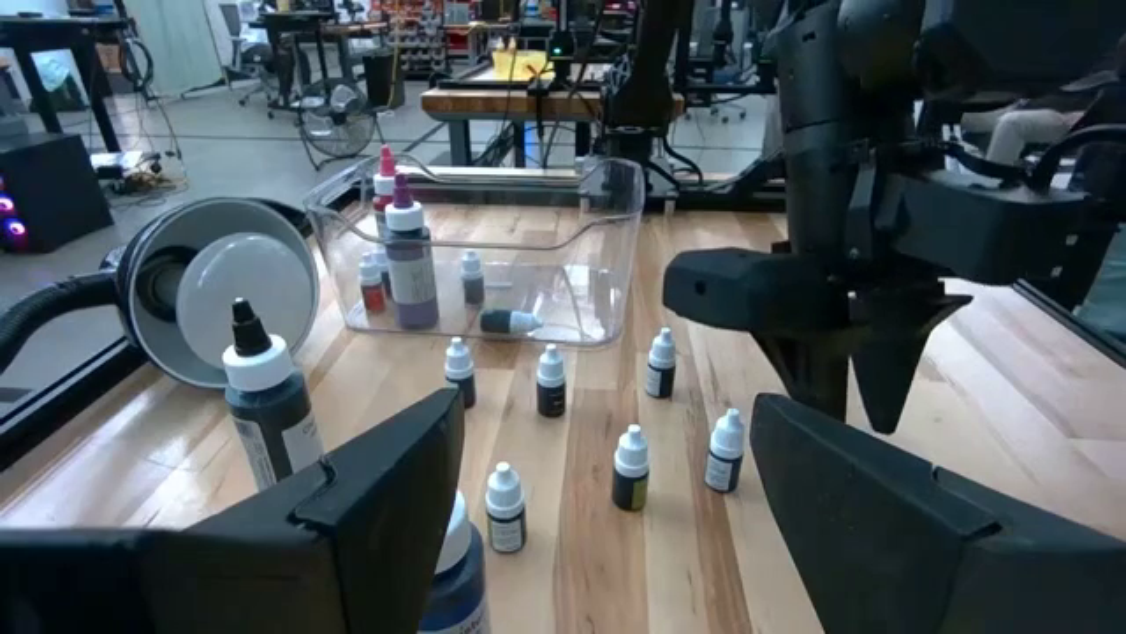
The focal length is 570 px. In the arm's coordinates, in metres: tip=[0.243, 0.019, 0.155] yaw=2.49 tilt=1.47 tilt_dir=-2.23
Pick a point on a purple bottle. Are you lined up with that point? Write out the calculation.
Purple bottle: at (409, 235)
Where the gripper would land, going straight down: below the picture
Offset right in the picture: about -0.131 m
Offset up in the picture: about 0.330 m
Picture right, in the arm's axes = (cos(yaw), sin(yaw)) = (cos(2.49), sin(2.49)) = (-0.795, 0.606)
Picture up, in the arm's axes = (-sin(yaw), cos(yaw)) = (-0.606, -0.795)
Move = offset right * picture right + offset up * picture up = -0.131 * (-0.795, 0.606) + 0.330 * (-0.606, -0.795) = (-0.096, -0.342) m
Goal = tip + move = (0.243, 0.019) + (-0.096, -0.342) = (0.147, -0.323) m
Length of the move = sqrt((-0.096)^2 + (-0.342)^2) = 0.355 m
Lined up (within 0.02 m)? 0.355 >= 0.02, so no
